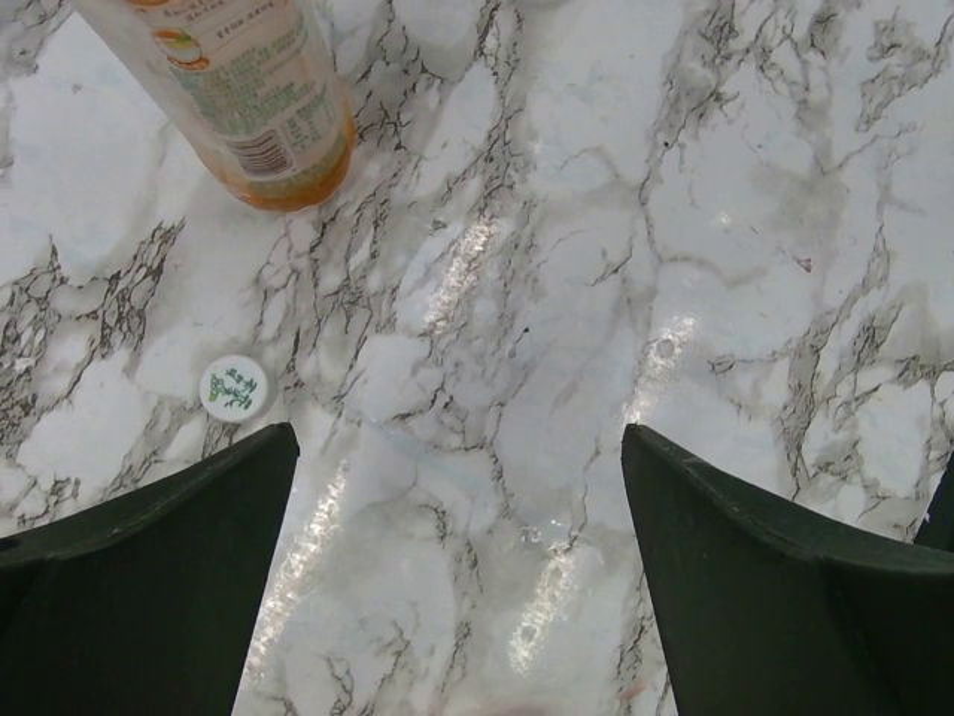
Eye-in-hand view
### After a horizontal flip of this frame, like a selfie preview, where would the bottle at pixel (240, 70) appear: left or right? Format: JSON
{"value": "right"}

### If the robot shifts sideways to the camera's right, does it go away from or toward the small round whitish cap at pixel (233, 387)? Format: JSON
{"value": "away from"}

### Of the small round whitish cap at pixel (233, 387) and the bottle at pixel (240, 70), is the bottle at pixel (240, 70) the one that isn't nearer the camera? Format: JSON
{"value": "no"}

